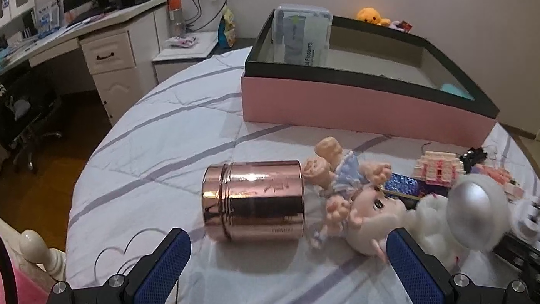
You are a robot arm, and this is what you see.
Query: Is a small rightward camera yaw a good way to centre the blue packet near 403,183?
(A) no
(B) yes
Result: (B)
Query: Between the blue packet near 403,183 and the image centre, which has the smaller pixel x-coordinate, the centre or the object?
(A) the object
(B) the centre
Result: (B)
